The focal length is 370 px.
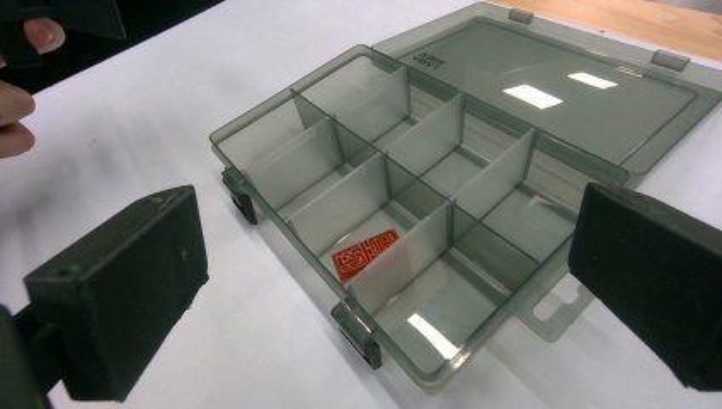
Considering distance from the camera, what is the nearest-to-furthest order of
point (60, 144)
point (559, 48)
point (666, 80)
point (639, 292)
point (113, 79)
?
1. point (639, 292)
2. point (666, 80)
3. point (559, 48)
4. point (60, 144)
5. point (113, 79)

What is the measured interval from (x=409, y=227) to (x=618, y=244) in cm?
14.6

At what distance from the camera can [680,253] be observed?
2.36 inches

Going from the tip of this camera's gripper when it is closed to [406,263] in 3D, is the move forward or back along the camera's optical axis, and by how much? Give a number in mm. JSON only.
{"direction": "forward", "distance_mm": 66}

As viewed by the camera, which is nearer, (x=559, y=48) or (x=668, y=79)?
(x=668, y=79)

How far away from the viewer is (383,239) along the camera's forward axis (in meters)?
0.185

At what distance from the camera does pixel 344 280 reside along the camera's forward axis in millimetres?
180

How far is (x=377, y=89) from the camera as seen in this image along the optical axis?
239mm

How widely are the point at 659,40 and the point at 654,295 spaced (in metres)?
0.359

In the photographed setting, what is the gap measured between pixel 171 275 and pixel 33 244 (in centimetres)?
27.8

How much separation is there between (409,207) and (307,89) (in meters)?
0.114

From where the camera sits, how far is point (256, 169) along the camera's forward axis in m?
0.212

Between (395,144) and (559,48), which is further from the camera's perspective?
(559,48)

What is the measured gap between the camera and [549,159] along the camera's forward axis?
0.639ft

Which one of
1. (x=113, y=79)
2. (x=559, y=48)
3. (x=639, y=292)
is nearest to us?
(x=639, y=292)

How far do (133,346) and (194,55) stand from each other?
16.17 inches

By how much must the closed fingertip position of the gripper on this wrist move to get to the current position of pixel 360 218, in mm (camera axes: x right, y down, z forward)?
(-9, 2, 107)

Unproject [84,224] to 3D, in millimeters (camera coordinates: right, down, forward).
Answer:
(-201, 14, 268)

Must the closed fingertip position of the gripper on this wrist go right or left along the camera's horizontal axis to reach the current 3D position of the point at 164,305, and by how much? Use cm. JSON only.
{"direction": "left", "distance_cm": 4.5}

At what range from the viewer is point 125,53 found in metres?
0.432

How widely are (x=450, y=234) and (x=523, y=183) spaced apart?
64 millimetres

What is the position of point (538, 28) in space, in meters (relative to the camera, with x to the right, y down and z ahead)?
(0.152, -0.150, 0.312)

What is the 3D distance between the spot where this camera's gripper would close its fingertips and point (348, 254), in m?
0.074

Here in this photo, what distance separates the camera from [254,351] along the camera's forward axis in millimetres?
188

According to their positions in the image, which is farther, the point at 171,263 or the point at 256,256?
the point at 256,256

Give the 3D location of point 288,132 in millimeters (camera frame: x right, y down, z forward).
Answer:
(-52, -53, 271)

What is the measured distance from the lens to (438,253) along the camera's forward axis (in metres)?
0.197
